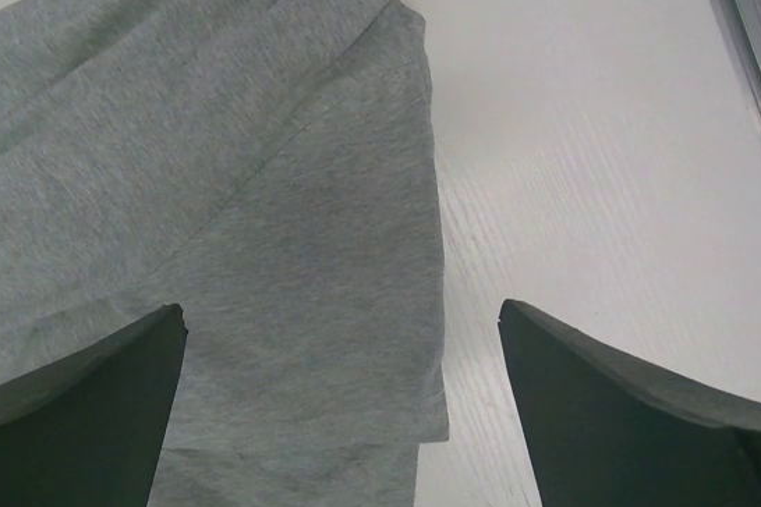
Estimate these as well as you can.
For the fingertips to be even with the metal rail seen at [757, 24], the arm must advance 0.21 metres.
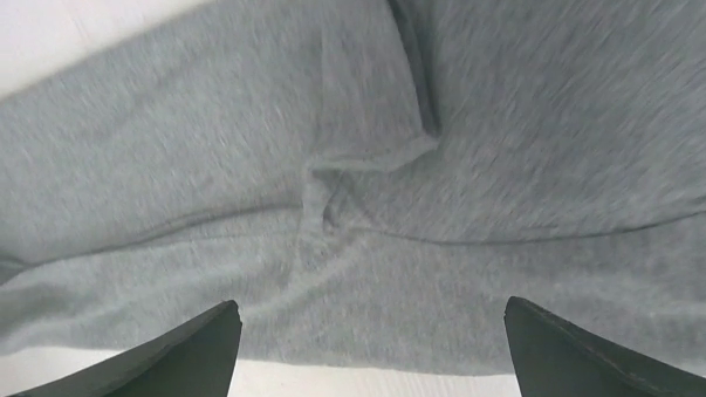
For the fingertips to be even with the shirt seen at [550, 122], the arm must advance 0.07 metres.
